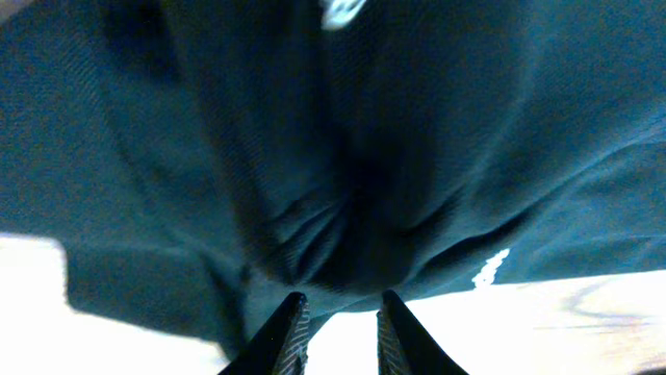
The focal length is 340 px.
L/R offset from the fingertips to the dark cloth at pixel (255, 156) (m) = left 0.024
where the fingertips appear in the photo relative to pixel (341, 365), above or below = above
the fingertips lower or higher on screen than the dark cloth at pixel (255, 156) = lower
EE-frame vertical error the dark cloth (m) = up 0.036
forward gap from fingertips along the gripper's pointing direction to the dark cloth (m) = 0.025
